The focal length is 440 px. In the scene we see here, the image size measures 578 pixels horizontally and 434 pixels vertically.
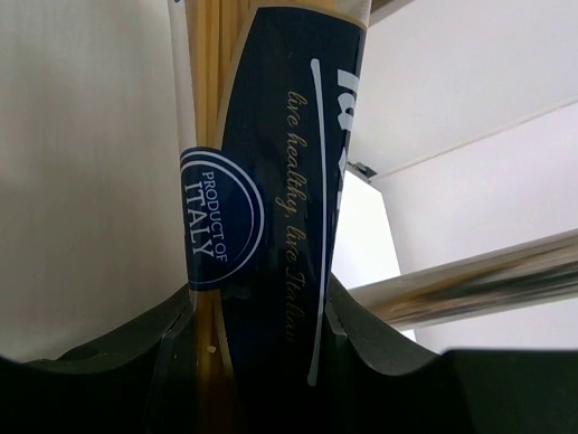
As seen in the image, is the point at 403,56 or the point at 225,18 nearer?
the point at 225,18

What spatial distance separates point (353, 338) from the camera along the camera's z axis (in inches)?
3.29

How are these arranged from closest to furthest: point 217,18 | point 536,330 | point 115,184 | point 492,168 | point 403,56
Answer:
point 217,18 < point 115,184 < point 403,56 < point 536,330 < point 492,168

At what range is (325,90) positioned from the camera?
0.317 ft

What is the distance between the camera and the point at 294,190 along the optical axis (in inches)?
3.74

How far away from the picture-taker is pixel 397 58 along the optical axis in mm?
380

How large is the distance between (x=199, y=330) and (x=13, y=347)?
1.91 inches

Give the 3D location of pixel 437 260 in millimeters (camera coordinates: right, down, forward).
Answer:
(185, 54, 548)

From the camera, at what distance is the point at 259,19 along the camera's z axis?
0.308ft

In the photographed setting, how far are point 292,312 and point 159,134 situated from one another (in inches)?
4.23

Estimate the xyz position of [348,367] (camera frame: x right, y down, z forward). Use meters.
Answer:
(0.010, 0.025, 0.074)

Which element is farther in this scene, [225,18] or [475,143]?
[475,143]

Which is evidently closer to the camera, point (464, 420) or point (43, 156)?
point (464, 420)

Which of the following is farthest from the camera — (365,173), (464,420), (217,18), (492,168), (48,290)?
(365,173)

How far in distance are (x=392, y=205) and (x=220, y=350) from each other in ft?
1.74

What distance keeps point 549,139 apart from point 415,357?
525mm

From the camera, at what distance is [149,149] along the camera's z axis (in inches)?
6.50

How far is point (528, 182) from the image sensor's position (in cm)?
50.7

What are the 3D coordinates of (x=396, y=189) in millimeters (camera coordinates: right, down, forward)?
(147, -38, 603)

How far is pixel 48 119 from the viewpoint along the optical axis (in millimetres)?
133

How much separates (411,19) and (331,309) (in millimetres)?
309

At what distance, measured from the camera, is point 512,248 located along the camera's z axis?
17.4 centimetres

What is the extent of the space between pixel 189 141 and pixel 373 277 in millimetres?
400
